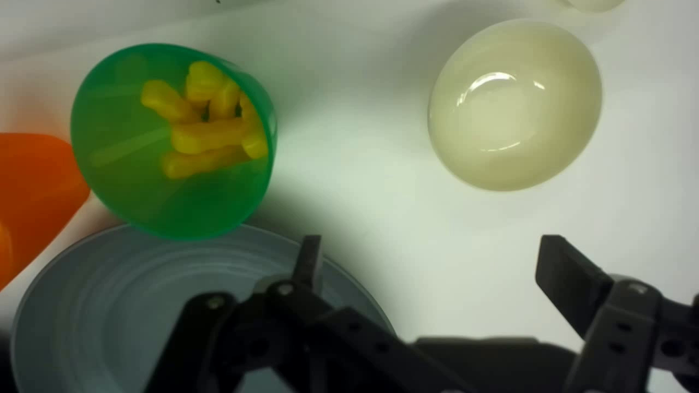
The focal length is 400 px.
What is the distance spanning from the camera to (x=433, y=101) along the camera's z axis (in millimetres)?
210

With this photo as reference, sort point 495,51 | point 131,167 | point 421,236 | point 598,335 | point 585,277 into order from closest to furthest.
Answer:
point 598,335 < point 585,277 < point 131,167 < point 495,51 < point 421,236

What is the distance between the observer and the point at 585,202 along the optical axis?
0.240 m

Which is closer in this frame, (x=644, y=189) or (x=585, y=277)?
(x=585, y=277)

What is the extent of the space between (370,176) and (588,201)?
0.432 feet

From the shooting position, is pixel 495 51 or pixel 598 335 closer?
pixel 598 335

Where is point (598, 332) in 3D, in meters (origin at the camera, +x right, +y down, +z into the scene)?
(0.056, 0.030, 0.090)

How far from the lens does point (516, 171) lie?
219 mm

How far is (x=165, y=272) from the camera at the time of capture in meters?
0.264

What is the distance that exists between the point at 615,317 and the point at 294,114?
0.564 feet

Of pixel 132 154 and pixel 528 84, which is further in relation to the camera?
pixel 528 84

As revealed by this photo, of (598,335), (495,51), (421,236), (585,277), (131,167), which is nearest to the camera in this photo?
(598,335)

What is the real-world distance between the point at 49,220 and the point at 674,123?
1.085 ft

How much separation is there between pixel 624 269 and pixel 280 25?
0.840 feet

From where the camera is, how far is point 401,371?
0.251 ft

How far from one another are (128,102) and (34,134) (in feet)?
0.324

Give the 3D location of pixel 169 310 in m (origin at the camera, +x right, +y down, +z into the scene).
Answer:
(-0.126, 0.079, 0.279)

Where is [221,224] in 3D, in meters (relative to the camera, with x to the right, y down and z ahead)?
(-0.053, 0.011, 0.165)

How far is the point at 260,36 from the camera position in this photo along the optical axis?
203 millimetres

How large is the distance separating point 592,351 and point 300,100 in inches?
6.90

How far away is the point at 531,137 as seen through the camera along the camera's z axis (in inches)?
8.70

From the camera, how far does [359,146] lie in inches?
8.91

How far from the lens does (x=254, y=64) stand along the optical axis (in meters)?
0.208
